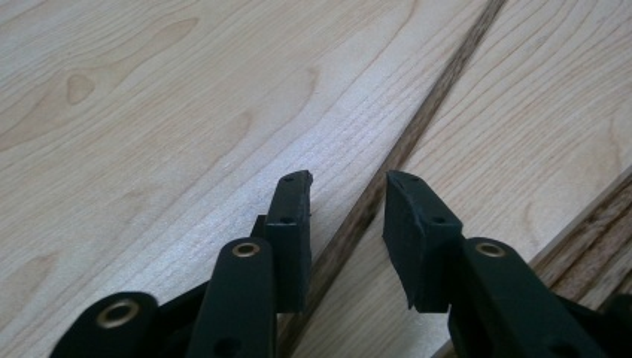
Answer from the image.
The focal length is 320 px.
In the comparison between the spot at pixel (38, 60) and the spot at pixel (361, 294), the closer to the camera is the spot at pixel (361, 294).
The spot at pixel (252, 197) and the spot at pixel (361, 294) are 49mm apart.
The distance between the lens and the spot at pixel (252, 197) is 115mm.
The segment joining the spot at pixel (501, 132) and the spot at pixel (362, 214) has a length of 64mm.
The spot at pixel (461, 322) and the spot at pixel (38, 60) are 185mm apart.
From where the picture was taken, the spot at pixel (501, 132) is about 123mm away.
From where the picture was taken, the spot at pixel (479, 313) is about 59mm away.
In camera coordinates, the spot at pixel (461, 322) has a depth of 67mm.
